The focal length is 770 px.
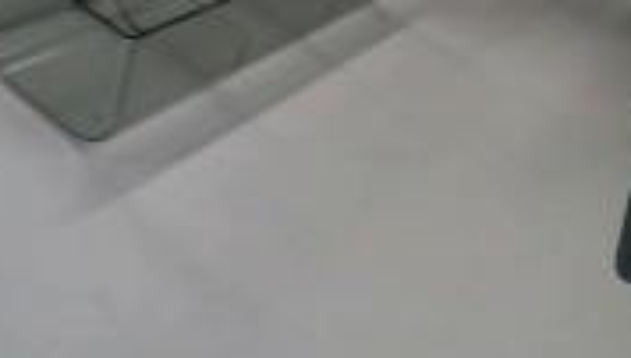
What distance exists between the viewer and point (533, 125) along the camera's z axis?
31.9 cm

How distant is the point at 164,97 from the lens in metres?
0.232

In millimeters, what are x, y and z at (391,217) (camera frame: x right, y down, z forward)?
(22, 12, 250)

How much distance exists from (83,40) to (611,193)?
197 mm

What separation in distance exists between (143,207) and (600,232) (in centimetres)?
15.5

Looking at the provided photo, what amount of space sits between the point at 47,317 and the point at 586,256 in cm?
17.2

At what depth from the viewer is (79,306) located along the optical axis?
185 mm

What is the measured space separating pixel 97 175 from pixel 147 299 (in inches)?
1.79

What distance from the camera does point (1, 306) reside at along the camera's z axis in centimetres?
17.7

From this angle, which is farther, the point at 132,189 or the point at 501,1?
the point at 501,1

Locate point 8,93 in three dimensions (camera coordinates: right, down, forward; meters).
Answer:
(-0.097, -0.027, 0.232)

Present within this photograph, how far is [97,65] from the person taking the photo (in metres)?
0.207

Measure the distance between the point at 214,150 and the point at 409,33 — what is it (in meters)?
0.135

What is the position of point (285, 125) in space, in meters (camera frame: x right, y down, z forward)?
(-0.011, -0.018, 0.267)

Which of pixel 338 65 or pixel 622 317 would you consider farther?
pixel 338 65

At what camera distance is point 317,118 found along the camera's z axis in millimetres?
277

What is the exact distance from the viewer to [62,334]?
0.583 ft

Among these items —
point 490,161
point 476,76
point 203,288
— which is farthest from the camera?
point 476,76

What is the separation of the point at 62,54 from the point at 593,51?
0.874 ft

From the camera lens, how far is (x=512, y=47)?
0.365 metres

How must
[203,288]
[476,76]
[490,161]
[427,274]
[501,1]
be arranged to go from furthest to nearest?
1. [501,1]
2. [476,76]
3. [490,161]
4. [427,274]
5. [203,288]

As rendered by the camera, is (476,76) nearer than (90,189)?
No

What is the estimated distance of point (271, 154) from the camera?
0.254m
